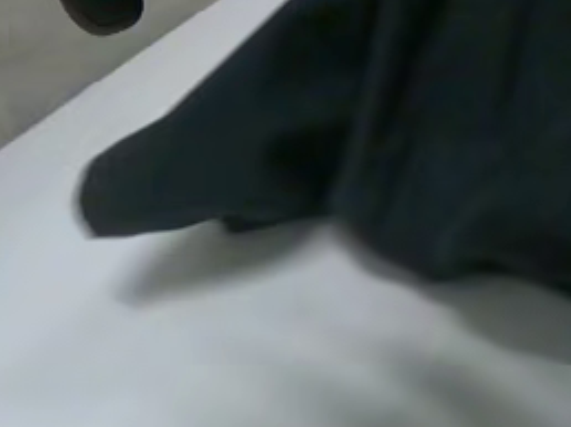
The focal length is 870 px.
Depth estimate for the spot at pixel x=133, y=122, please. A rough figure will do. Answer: about 0.60 m
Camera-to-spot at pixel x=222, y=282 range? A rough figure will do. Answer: about 0.37 m
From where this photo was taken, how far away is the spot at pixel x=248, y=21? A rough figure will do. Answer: about 0.68 m
